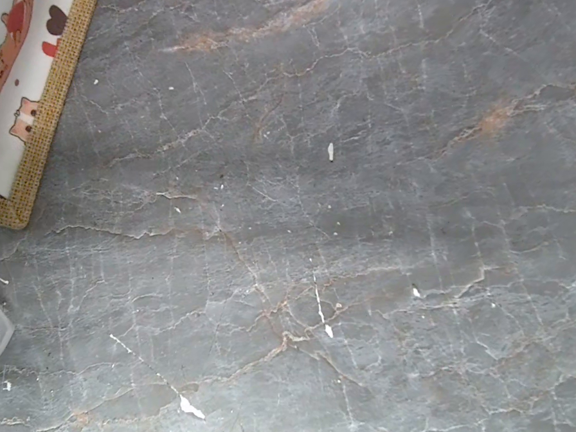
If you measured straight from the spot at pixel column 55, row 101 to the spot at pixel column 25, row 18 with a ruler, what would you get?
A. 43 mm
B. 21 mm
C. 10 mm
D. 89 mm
A
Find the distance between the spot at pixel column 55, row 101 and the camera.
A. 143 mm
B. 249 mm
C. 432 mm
B
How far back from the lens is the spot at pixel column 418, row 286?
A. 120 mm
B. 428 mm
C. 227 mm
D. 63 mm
C
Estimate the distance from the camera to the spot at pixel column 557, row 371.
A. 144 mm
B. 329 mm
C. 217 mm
C
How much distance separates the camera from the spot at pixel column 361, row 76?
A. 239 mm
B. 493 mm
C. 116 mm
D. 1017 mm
A
